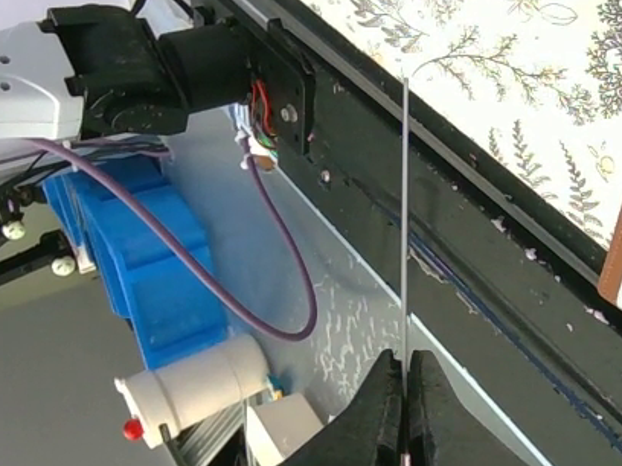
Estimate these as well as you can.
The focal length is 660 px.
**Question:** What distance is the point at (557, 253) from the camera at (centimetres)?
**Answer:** 32.4 centimeters

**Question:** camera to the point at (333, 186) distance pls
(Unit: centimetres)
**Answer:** 50.9 centimeters

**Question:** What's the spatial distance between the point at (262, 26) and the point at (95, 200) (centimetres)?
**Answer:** 45.8 centimeters

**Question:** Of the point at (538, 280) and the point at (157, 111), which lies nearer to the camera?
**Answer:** the point at (538, 280)

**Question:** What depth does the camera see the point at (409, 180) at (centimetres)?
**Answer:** 42.0 centimeters

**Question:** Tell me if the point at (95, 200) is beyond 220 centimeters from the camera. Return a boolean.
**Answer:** false

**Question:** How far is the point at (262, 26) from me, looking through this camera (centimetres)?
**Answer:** 52.8 centimeters

